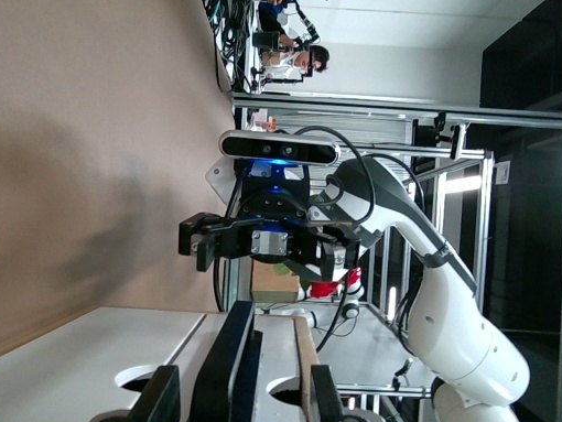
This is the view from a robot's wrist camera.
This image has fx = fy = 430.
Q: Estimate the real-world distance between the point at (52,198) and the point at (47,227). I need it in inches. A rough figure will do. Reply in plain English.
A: approx 1 in
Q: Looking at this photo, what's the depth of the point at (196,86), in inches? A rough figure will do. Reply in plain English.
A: 34 in from the camera.
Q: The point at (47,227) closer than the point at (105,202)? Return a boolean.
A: True
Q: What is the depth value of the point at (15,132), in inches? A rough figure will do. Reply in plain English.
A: 11 in from the camera.
